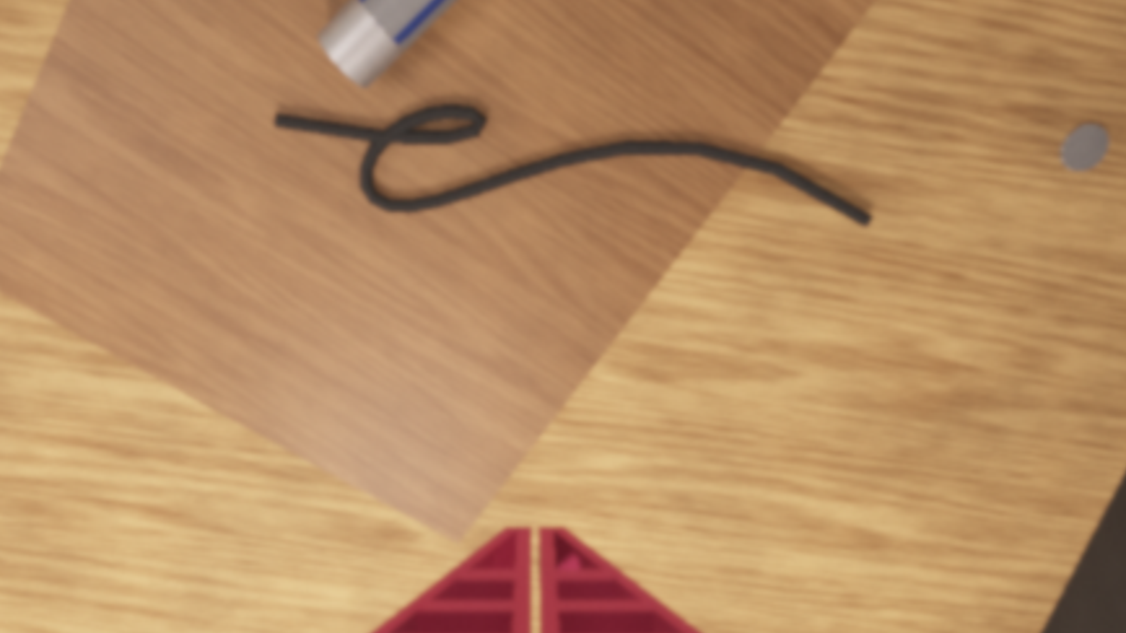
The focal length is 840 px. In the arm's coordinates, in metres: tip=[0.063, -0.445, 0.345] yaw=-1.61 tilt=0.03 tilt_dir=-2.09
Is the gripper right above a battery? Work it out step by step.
Battery: at (387, 14)
Going straight down, the gripper lands at: (515, 195)
Gap right in the image ~ -0.046 m
Gap up in the image ~ 0.070 m
Image right, in the arm's axes = (cos(yaw), sin(yaw)) = (cos(-1.61), sin(-1.61)) = (-0.039, -0.999)
Image up, in the arm's axes = (-sin(yaw), cos(yaw)) = (0.999, -0.039)
Move = gap right * image right + gap up * image up = -0.046 * (-0.039, -0.999) + 0.070 * (0.999, -0.039) = (0.072, 0.043) m
Target = tip + move = (0.063, -0.445) + (0.072, 0.043) = (0.135, -0.402) m
Length of the move = sqrt(0.072**2 + 0.043**2) = 0.084 m
Lined up (within 0.02 m)? 0.084 >= 0.02, so no
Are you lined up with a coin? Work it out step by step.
Coin: at (1083, 146)
Going straight down, the gripper lands at: (515, 195)
Gap right in the image ~ 0.236 m
Gap up in the image ~ 0.018 m
Image right, in the arm's axes = (cos(yaw), sin(yaw)) = (cos(-1.61), sin(-1.61)) = (-0.039, -0.999)
Image up, in the arm's axes = (-sin(yaw), cos(yaw)) = (0.999, -0.039)
Move = gap right * image right + gap up * image up = 0.236 * (-0.039, -0.999) + 0.018 * (0.999, -0.039) = (0.009, -0.236) m
Target = tip + move = (0.063, -0.445) + (0.009, -0.236) = (0.072, -0.681) m
Length of the move = sqrt(0.009**2 + (-0.236)**2) = 0.236 m
Lined up (within 0.02 m)? 0.236 >= 0.02, so no
